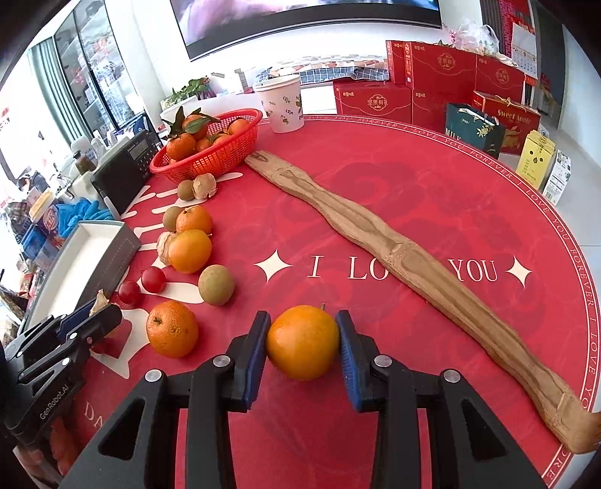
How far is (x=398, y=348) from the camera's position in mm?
115

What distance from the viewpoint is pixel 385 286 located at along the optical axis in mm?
140

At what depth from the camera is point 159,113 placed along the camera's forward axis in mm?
1437

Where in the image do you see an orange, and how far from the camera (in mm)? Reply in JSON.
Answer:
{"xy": [302, 348], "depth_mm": 91}

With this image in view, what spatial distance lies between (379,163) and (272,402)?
23.4cm

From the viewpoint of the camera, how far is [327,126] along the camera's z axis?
0.308 meters

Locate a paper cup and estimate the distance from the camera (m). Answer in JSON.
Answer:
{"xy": [283, 103], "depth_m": 0.277}

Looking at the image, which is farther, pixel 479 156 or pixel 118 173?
pixel 118 173

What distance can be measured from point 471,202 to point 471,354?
139 mm

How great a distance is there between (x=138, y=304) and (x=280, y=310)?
0.140m

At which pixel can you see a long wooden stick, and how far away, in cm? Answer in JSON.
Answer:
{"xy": [394, 255], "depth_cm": 14.2}

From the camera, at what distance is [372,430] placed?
9.0cm

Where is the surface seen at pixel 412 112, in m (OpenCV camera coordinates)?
(0.597, -0.787, 0.978)

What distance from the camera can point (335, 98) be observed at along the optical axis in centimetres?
108.8

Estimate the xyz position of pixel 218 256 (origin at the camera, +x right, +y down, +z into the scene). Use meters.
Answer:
(-0.071, -0.001, 0.185)

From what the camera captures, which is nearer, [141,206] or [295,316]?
[295,316]

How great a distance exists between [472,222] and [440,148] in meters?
0.135

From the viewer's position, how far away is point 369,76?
103.3cm

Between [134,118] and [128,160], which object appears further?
[134,118]

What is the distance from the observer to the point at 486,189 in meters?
0.174
